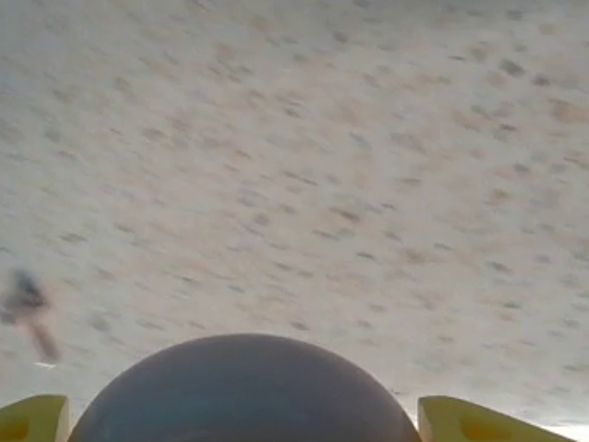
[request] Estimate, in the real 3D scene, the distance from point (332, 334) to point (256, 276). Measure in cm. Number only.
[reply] 3.0
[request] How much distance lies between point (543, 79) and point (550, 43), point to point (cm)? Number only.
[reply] 0.9
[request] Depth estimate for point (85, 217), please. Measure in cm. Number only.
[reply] 23.7
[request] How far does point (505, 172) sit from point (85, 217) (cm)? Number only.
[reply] 14.3
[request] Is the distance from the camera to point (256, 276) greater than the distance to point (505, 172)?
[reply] yes
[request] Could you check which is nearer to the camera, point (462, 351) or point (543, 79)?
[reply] point (543, 79)
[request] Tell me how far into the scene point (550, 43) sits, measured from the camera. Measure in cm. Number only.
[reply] 16.3
